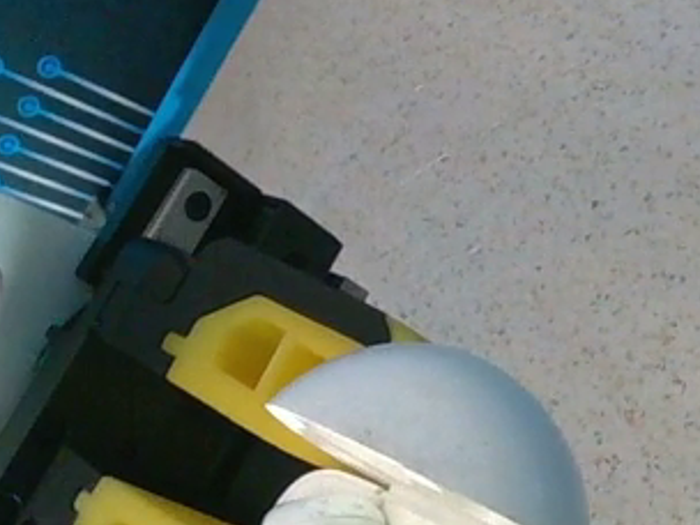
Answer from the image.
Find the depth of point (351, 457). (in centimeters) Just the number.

11.6

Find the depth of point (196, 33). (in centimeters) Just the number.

78.0

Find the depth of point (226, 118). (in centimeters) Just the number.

68.4

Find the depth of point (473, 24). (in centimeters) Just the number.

51.0

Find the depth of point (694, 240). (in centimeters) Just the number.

36.8

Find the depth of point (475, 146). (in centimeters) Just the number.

48.1

